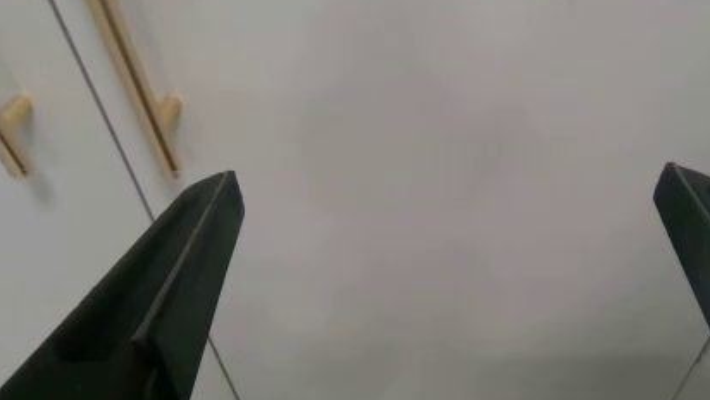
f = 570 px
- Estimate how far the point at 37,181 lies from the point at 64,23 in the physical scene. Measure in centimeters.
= 10.4
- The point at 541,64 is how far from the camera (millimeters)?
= 242
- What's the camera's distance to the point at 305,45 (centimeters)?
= 24.5
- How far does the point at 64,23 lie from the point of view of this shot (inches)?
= 9.7
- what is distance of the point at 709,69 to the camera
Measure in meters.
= 0.236
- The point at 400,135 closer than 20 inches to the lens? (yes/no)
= Yes
